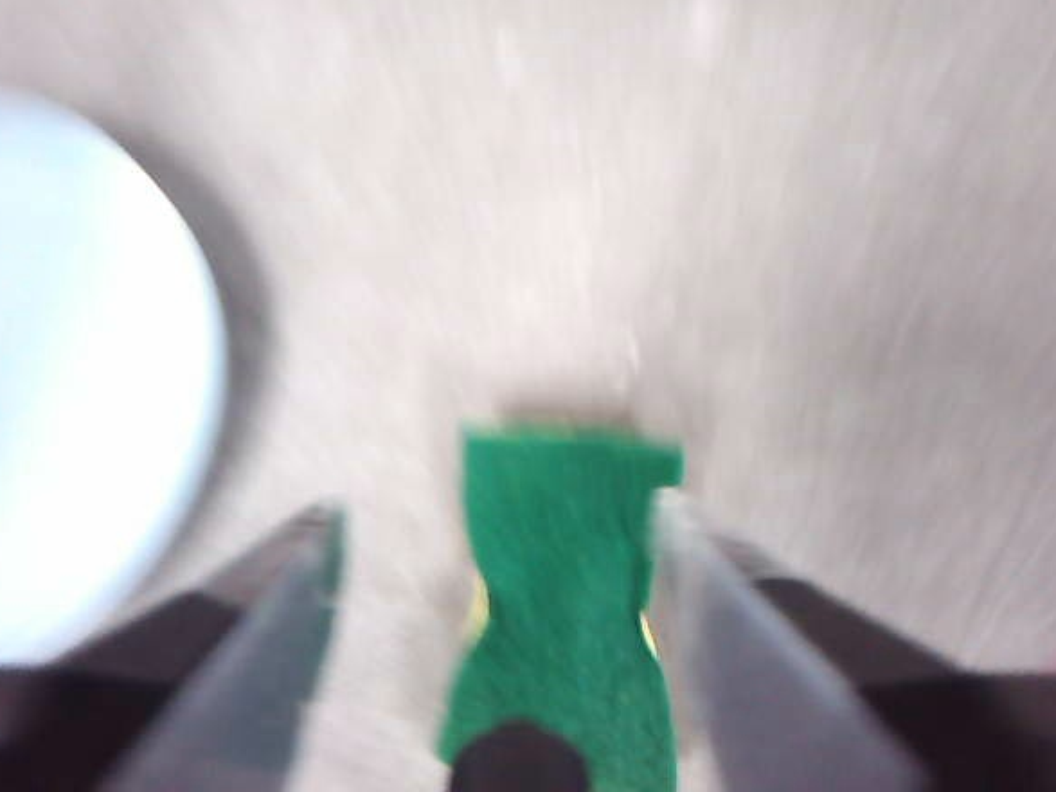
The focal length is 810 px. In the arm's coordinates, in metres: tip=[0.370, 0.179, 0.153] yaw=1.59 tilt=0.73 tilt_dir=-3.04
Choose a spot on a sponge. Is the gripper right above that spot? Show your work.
Sponge: at (560, 661)
Spot straight below the gripper: (526, 576)
Gap right in the image ≈ 0.010 m
Gap up in the image ≈ -0.022 m
Image right, in the arm's axes = (cos(yaw), sin(yaw)) = (cos(1.59), sin(1.59)) = (-0.019, 1.000)
Image up, in the arm's axes = (-sin(yaw), cos(yaw)) = (-1.000, -0.019)
Move = gap right × image right + gap up × image up = 0.010 × (-0.019, 1.000) + (-0.022) × (-1.000, -0.019) = (0.022, 0.010) m
Goal = tip + move = (0.370, 0.179) + (0.022, 0.010) = (0.392, 0.189) m
Distance to move = √(0.022² + 0.010²) = 0.024 m
Lined up (within 0.02 m)? 0.024 ≥ 0.02, so no
